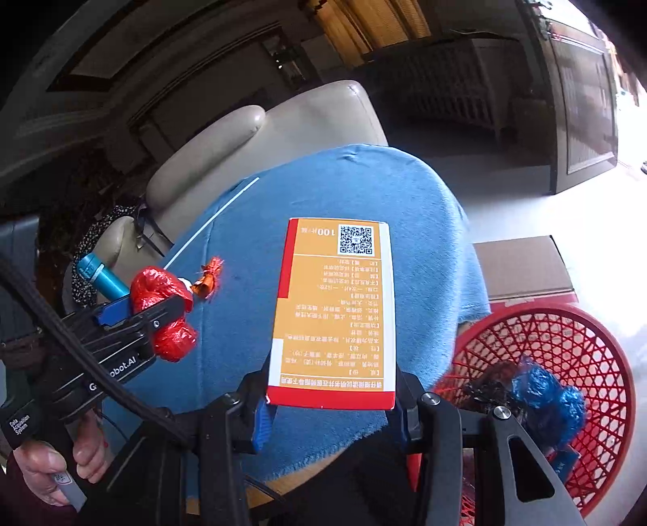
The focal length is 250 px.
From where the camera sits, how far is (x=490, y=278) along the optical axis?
359 mm

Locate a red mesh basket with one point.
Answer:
[566,348]

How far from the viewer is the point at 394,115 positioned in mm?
2100

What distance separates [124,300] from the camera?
0.164 metres

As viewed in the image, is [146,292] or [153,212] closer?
[146,292]

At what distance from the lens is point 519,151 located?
114.7 cm

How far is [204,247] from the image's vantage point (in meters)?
0.546

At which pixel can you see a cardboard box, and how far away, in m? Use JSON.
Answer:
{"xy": [522, 263], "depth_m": 0.340}

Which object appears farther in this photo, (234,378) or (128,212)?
(128,212)

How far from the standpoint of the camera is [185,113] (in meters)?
3.136

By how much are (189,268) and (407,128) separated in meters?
2.533

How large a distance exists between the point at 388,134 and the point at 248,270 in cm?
252.8

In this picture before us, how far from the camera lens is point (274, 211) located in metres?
0.473

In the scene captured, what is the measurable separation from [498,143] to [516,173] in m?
0.349

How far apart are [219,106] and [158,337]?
15.956 ft

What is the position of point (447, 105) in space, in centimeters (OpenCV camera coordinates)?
(94.9, -142.2, 141.1)

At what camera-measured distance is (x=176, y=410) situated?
0.797 feet

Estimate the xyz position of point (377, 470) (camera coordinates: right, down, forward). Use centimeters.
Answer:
(4.2, 15.6, 16.3)

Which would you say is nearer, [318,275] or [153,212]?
[318,275]
